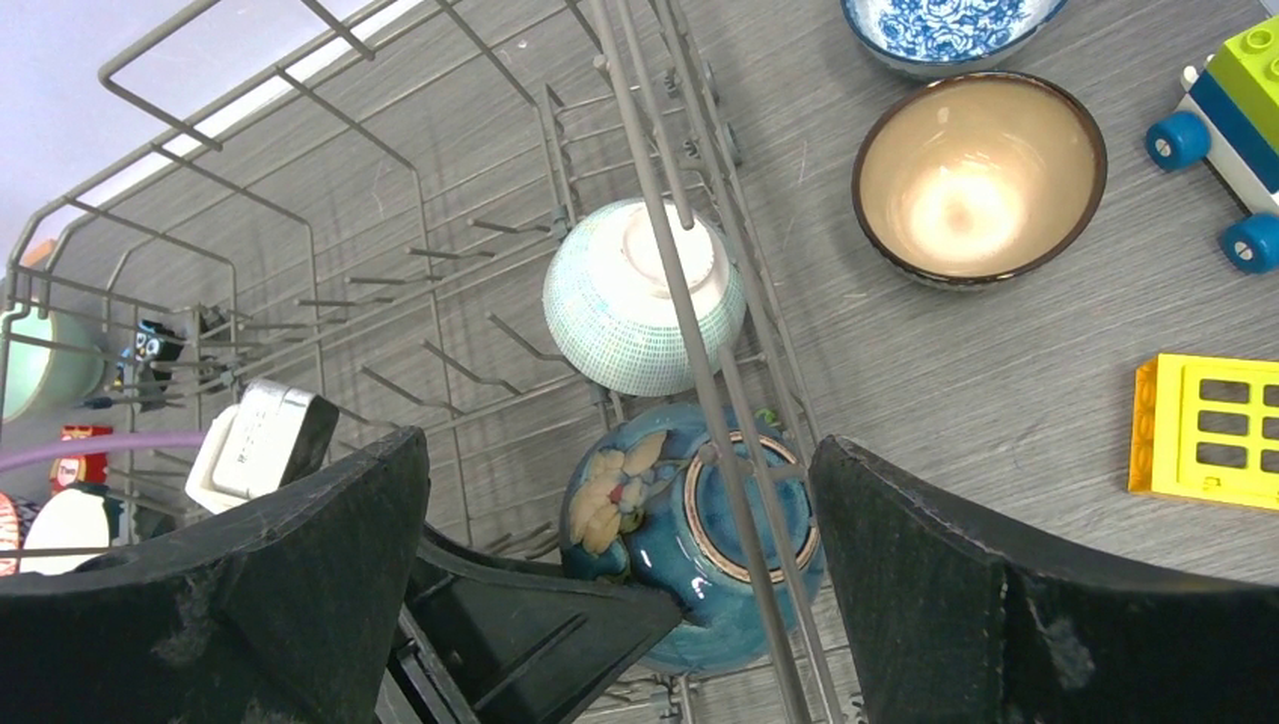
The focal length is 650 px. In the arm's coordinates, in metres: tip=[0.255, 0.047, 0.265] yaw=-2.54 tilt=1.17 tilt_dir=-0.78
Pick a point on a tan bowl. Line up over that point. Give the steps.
Tan bowl: pixel (979, 177)
Going straight down, the gripper lands at: (798, 503)
Offset right in the picture ≈ 0.112 m
Offset up in the picture ≈ 0.173 m
Picture right, in the arm's axes = (cos(yaw), sin(yaw)) = (cos(-2.54), sin(-2.54)) = (-0.824, -0.566)
Picture up, in the arm's axes = (-sin(yaw), cos(yaw)) = (0.566, -0.824)
Move = offset right × picture right + offset up × picture up = 0.112 × (-0.824, -0.566) + 0.173 × (0.566, -0.824) = (0.006, -0.206) m
Goal = tip + move = (0.255, 0.047) + (0.006, -0.206) = (0.261, -0.159) m
Distance to move = √(0.006² + (-0.206)²) = 0.206 m
Lined up before the move (within 0.02 m)? 0.206 ≥ 0.02, so no
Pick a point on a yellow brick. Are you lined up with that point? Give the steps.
Yellow brick: pixel (1208, 430)
Going straight down, the gripper lands at: (798, 503)
Offset right in the picture ≈ 0.186 m
Offset up in the picture ≈ 0.027 m
Picture right, in the arm's axes = (cos(yaw), sin(yaw)) = (cos(-2.54), sin(-2.54)) = (-0.824, -0.566)
Picture up, in the arm's axes = (-sin(yaw), cos(yaw)) = (0.566, -0.824)
Move = offset right × picture right + offset up × picture up = 0.186 × (-0.824, -0.566) + 0.027 × (0.566, -0.824) = (-0.138, -0.128) m
Goal = tip + move = (0.255, 0.047) + (-0.138, -0.128) = (0.117, -0.081) m
Distance to move = √((-0.138)² + (-0.128)²) = 0.188 m
Lined up (within 0.02 m)? 0.188 ≥ 0.02, so no
